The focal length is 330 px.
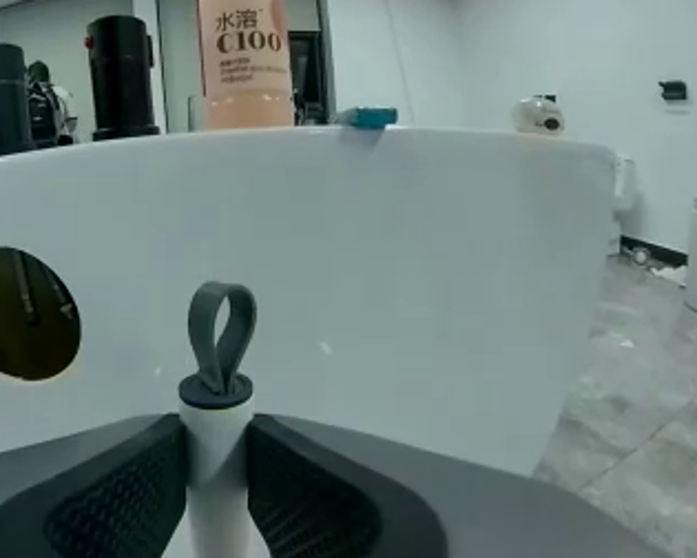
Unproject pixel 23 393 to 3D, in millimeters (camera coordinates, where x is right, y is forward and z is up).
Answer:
(-227, 162, -95)

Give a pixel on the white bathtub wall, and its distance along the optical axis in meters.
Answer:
(441, 260), 0.250 meters

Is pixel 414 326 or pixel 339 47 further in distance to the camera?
pixel 339 47

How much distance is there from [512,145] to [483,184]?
43 millimetres

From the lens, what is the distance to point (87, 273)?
158mm

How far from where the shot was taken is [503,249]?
272mm

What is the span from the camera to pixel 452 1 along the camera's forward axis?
298.1 cm

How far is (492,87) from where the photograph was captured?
2.946 m

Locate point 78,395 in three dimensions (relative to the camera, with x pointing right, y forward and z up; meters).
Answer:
(-0.183, 0.180, -0.091)

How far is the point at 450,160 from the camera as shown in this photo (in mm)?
230

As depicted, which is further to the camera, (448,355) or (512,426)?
(512,426)

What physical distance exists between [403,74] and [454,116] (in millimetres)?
671

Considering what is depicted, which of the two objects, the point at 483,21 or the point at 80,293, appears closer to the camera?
the point at 80,293

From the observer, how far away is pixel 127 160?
0.489ft

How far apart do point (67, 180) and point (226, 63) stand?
0.120 m

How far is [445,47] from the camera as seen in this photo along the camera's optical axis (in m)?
3.082

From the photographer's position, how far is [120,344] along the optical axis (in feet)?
0.592

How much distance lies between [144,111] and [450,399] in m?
0.327
